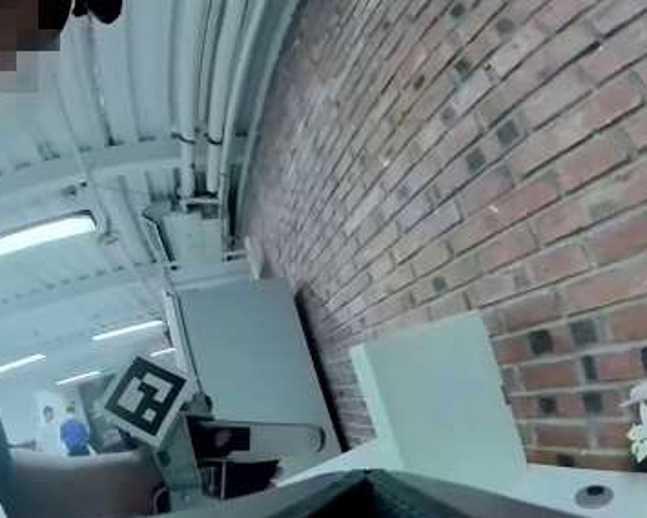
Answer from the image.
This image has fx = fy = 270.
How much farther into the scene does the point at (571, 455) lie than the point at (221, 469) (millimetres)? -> Approximately 94 mm
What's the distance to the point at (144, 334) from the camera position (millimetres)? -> Approximately 3910 mm
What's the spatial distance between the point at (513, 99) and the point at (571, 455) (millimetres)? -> Approximately 635 mm
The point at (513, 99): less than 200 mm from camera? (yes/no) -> No
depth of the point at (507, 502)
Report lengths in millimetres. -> Approximately 50 mm
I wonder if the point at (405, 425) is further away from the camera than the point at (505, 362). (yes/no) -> No
